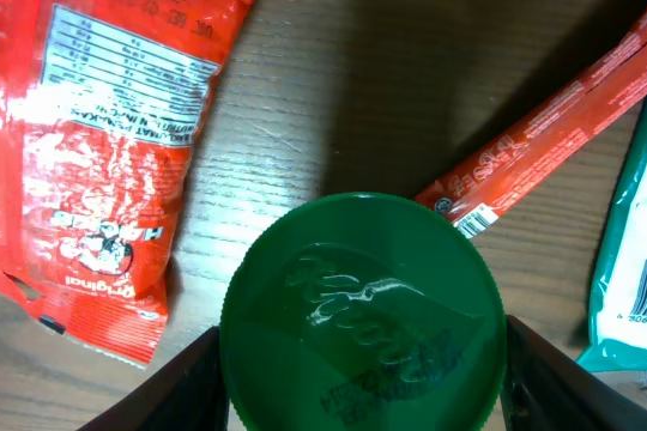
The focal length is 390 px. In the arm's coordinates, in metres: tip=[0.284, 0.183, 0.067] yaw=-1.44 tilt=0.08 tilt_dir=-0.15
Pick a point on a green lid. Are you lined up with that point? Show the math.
Green lid: at (362, 323)
Where the gripper would land: (351, 231)
Error right in the picture ≈ 0.002 m
Error up in the picture ≈ 0.021 m, ignoring height (the point only appears below the landing spot because of the viewpoint)
Picture right, in the arm's axes = (cos(yaw), sin(yaw)) = (cos(-1.44), sin(-1.44)) = (0.130, -0.991)
Picture up, in the arm's axes = (-sin(yaw), cos(yaw)) = (0.991, 0.130)
Move = error right × picture right + error up × picture up = 0.002 × (0.130, -0.991) + 0.021 × (0.991, 0.130) = (0.021, 0.001) m
New position = tip + move = (0.284, 0.183) + (0.021, 0.001) = (0.305, 0.184) m
Length of the move = √(0.021² + 0.001²) = 0.021 m
Lined up (within 0.02 m)? 0.021 ≥ 0.02, so no
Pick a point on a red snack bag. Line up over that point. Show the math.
Red snack bag: at (490, 181)
Where the gripper would land: (351, 231)
Error right in the picture ≈ 0.052 m
Error up in the picture ≈ 0.026 m
Picture right, in the arm's axes = (cos(yaw), sin(yaw)) = (cos(-1.44), sin(-1.44)) = (0.130, -0.991)
Picture up, in the arm's axes = (-sin(yaw), cos(yaw)) = (0.991, 0.130)
Move = error right × picture right + error up × picture up = 0.052 × (0.130, -0.991) + 0.026 × (0.991, 0.130) = (0.033, -0.048) m
New position = tip + move = (0.284, 0.183) + (0.033, -0.048) = (0.317, 0.135) m
Length of the move = √(0.033² + (-0.048)²) = 0.058 m
Lined up before moving (within 0.02 m)? 0.058 ≥ 0.02, so no
